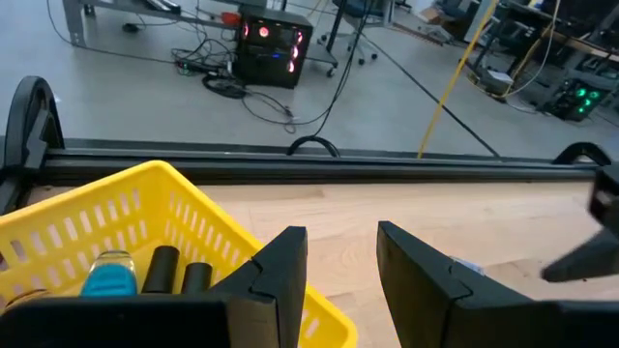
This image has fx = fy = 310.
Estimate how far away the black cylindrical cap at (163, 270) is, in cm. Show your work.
Real size ≈ 1.5 cm
Endpoints: (149, 268), (174, 272)
Size in the image = √((174 − 149)² + (272 − 268)²) = 25 px
Distance = focal length × real size / size in the image = 310 × 1.5 / 25 = 18.6 cm
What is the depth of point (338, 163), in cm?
31.5
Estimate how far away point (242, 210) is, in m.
0.26
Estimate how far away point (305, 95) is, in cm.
246.8
